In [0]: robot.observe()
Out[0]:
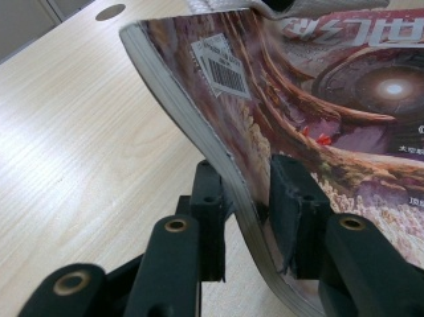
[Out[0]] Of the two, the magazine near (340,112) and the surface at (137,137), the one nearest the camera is the magazine near (340,112).
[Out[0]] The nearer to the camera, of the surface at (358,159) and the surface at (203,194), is the surface at (203,194).
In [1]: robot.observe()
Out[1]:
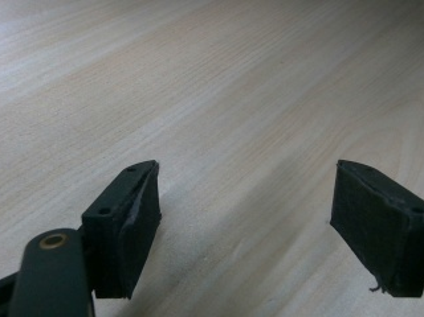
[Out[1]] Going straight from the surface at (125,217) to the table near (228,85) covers 0.096 metres.
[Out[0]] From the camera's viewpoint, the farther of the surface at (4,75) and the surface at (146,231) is the surface at (4,75).
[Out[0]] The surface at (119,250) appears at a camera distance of 0.177 metres.
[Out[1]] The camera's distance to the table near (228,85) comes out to 0.144 metres.
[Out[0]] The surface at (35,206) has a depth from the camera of 0.222 metres.
